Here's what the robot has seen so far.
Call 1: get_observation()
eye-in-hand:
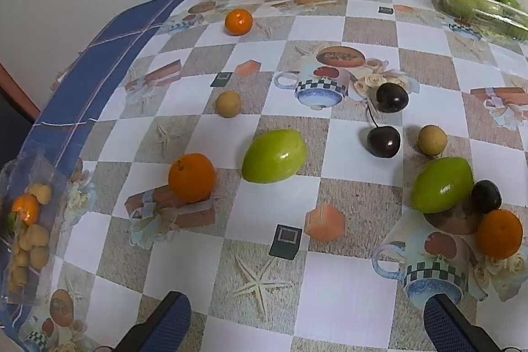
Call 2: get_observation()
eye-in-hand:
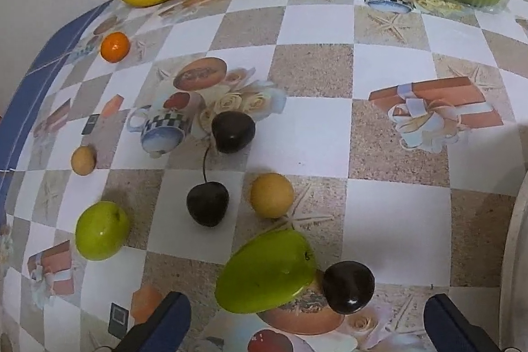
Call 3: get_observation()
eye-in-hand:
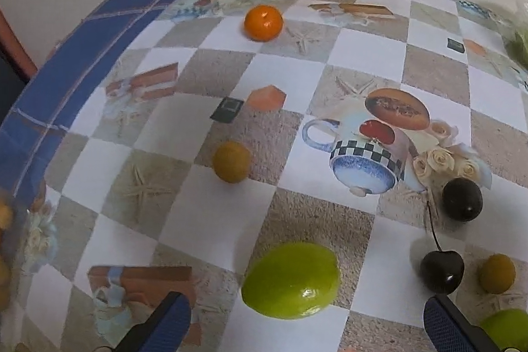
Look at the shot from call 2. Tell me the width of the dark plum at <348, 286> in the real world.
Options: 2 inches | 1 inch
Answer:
1 inch
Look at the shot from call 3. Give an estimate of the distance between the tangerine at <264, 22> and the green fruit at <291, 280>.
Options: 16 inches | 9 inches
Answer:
9 inches
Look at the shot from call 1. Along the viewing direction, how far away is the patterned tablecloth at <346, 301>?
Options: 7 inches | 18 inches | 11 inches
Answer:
7 inches
